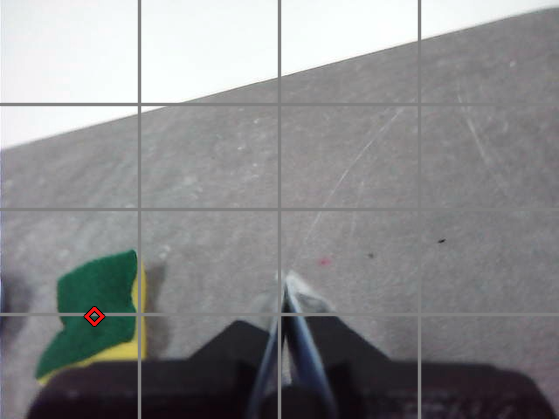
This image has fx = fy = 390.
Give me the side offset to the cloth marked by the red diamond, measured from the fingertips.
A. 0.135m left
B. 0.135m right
A. 0.135m left
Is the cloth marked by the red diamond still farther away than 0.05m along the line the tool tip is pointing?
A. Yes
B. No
A. Yes
